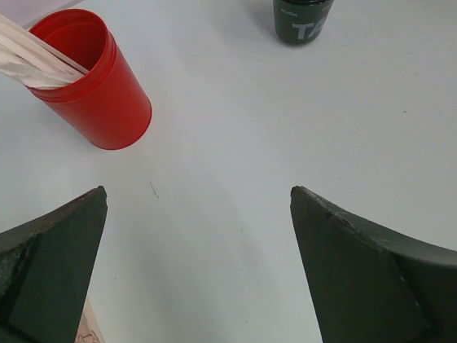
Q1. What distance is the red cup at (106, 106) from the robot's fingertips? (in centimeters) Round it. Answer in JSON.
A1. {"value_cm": 25}

